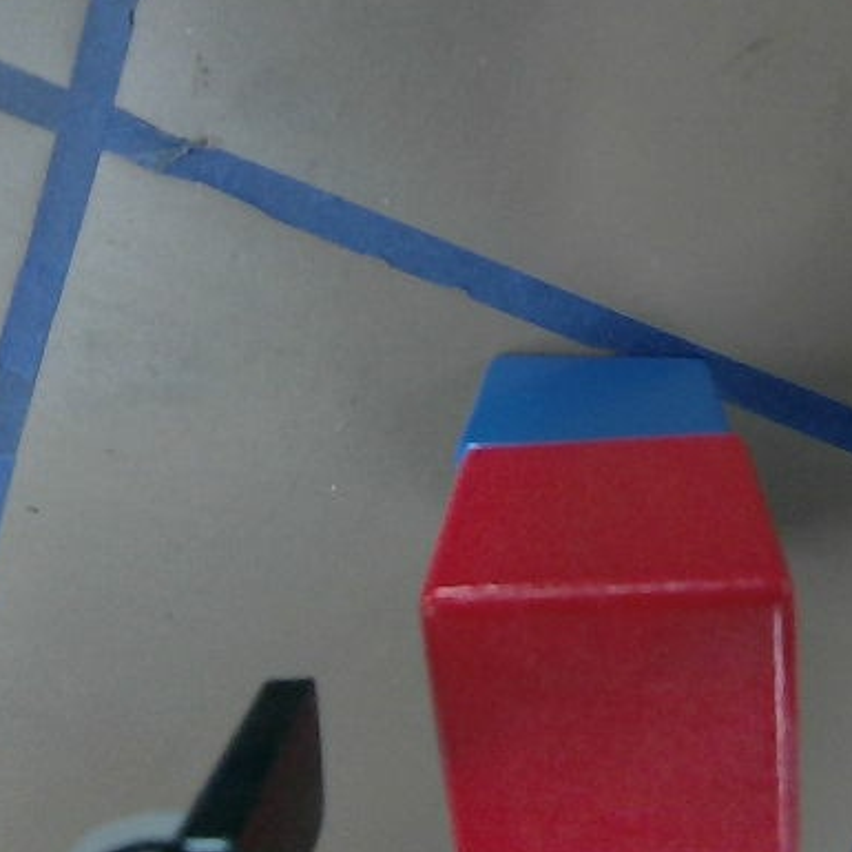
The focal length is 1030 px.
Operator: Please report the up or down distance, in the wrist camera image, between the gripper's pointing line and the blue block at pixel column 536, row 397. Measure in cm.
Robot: Up by 3.9 centimeters
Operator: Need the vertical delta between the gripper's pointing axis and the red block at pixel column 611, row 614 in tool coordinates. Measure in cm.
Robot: Up by 2.2 centimeters
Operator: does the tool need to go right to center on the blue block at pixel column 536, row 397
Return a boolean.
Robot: False
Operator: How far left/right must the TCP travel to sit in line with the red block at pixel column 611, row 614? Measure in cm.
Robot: Left by 0.3 centimeters
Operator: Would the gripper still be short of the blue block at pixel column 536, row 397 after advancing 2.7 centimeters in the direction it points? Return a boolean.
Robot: True
